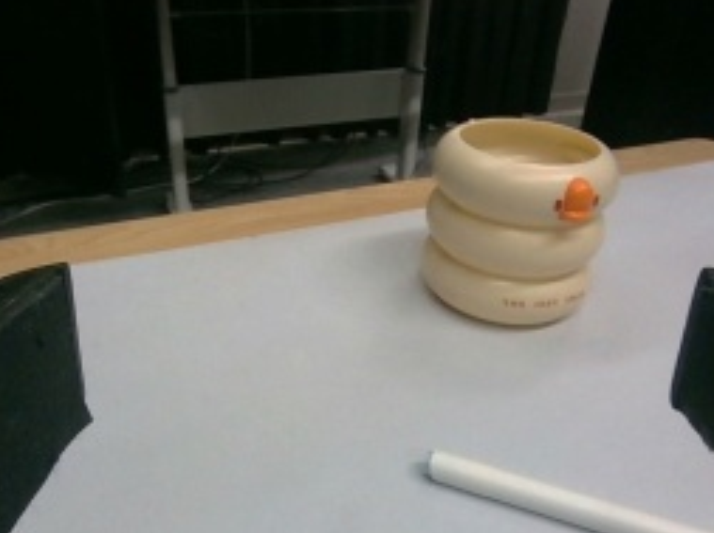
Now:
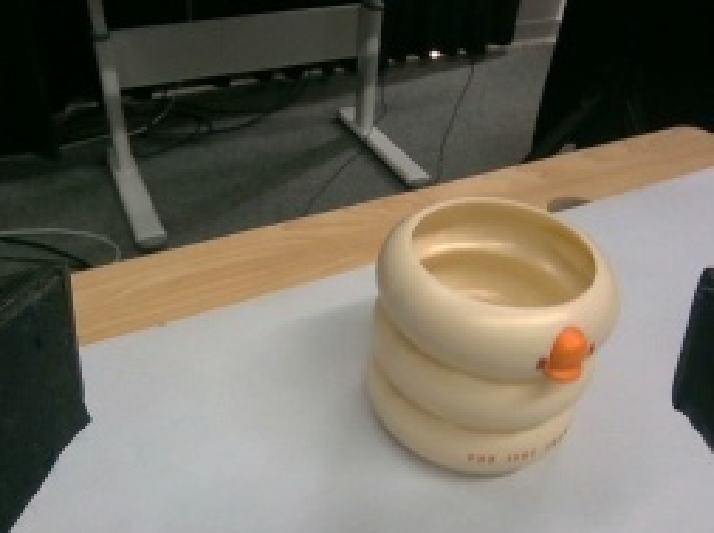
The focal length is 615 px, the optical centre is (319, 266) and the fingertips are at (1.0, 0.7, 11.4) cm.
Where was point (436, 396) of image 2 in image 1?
[477, 248]
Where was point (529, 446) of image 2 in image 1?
[552, 296]
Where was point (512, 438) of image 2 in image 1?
[539, 287]
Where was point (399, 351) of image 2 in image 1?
[448, 217]
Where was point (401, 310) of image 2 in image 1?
[451, 180]
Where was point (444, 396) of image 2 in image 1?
[483, 246]
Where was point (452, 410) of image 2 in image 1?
[490, 259]
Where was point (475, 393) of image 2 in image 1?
[507, 240]
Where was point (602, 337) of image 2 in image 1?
[606, 195]
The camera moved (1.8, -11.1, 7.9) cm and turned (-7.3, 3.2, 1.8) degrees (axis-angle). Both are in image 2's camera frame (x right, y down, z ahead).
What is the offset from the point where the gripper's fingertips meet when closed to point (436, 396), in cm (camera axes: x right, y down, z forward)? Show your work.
In image 1: (477, 248)
Lens distortion: small
Without the rotation = (477, 248) rotated by (7.3, -3.2, -1.8) degrees = (441, 165)
Shift in y = 165 - 396 = -231 px
Pixels from centre = 165 - 266 = -101 px
Depth = (focal length * move down - pixels from centre * move ahead) / shift = (615 * (-11.1) - (-101) * 7.9) / (-231) = (-6826.5 - (-797.9)) / (-231) = -6028.6 / (-231) = 26.1 cm
Right of the camera = (x - centre x) * depth / focal length = (436 - 319) * 26.1 / 615 = 5.0 cm
Down from the camera = (y - centre y) * depth / focal length = (396 - 266) * 26.1 / 615 = 5.5 cm
Offset = (right, down, depth) - fingertips = (5.0, 5.5, 26.1) - (1.0, 0.7, 11.4) = (4.0, 4.8, 14.7) cm
Between the fingers? no
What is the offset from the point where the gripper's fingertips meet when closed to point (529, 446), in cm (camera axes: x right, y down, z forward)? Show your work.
In image 1: (552, 296)
Lens distortion: small
Without the rotation = (552, 296) rotated by (7.3, -3.2, -1.8) degrees = (514, 211)
Shift in y = 211 - 446 = -235 px
Pixels from centre = 211 - 266 = -55 px
Depth = (focal length * move down - pixels from centre * move ahead) / shift = (615 * (-11.1) - (-55) * 7.9) / (-235) = (-6826.5 - (-434.5)) / (-235) = -6392 / (-235) = 27.2 cm
Right of the camera = (x - centre x) * depth / focal length = (529 - 319) * 27.2 / 615 = 9.3 cm
Down from the camera = (y - centre y) * depth / focal length = (446 - 266) * 27.2 / 615 = 8.0 cm
Offset = (right, down, depth) - fingertips = (9.3, 8.0, 27.2) - (1.0, 0.7, 11.4) = (8.3, 7.3, 15.8) cm
Between the fingers? no
